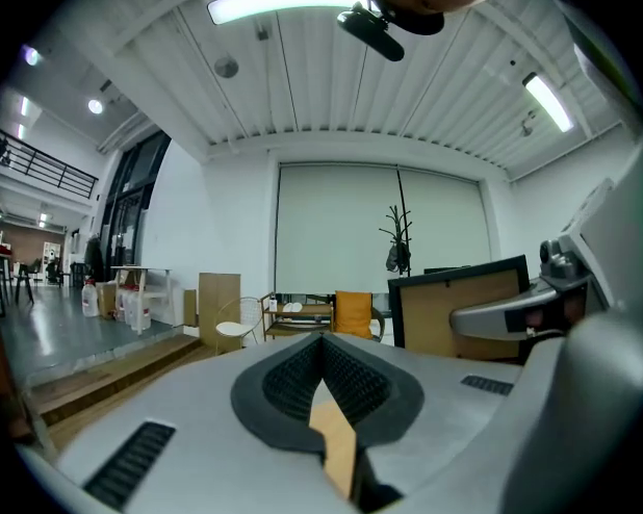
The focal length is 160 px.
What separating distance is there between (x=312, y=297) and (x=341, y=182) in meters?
1.593

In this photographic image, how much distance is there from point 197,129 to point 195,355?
285.4 centimetres

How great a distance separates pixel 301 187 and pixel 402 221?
4.816ft

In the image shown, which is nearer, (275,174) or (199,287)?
(199,287)

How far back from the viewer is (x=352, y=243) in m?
1.955

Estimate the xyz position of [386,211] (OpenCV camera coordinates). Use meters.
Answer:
(0.886, -0.615, 2.003)

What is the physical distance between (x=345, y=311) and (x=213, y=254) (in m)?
1.749

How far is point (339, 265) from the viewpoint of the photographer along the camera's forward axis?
75.88 inches

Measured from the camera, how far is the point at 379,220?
1.989 m

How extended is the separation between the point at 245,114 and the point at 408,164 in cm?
240.1

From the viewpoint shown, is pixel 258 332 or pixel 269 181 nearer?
pixel 258 332

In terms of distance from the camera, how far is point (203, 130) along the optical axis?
58.93 inches

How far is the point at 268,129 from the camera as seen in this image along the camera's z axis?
1752 mm

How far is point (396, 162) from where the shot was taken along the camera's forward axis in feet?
6.629

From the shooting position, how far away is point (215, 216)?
6.027ft

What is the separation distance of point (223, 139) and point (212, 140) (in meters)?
0.172

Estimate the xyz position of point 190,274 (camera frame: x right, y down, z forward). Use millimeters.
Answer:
(-1755, 240, 1749)

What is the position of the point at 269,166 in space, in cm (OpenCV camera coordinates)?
(-69.6, -121.9, 188.9)

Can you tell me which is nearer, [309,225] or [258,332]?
[258,332]

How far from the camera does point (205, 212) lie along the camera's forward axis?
1843 mm

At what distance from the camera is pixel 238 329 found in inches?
53.89
